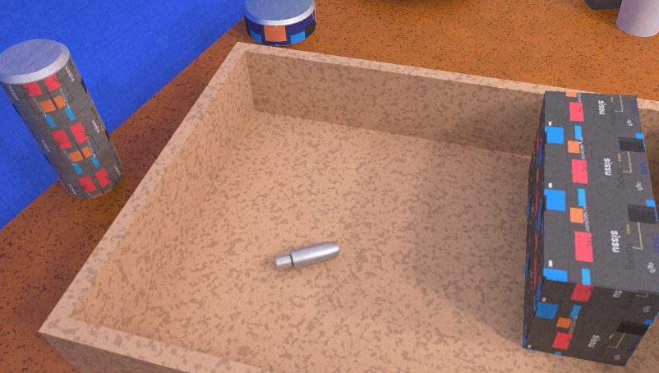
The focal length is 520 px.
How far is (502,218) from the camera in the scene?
43.4cm

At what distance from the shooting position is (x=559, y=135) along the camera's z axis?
0.367m

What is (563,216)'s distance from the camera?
0.320m

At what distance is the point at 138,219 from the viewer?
35.9 cm

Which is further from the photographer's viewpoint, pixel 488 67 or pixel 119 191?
pixel 488 67

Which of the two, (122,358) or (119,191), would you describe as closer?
(122,358)

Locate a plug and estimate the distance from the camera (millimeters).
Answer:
(307,255), 398 millimeters

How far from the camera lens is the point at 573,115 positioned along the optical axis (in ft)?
1.243

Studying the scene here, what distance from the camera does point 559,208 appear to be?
1.064 ft

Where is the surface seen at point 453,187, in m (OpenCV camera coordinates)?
(0.109, 0.001, 0.457)

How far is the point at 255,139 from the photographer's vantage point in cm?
50.6

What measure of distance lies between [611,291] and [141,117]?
0.448 meters

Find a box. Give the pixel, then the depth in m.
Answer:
(591, 231), 0.310 m

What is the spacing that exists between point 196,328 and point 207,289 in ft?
0.104

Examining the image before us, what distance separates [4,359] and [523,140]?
1.467ft

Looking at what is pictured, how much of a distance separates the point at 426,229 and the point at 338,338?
4.70 inches

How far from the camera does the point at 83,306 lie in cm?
31.8

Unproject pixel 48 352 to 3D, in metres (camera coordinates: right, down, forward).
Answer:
(-0.199, 0.118, 0.372)

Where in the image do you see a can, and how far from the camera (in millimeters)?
(279, 16), 591 millimeters

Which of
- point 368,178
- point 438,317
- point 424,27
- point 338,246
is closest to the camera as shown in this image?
point 438,317
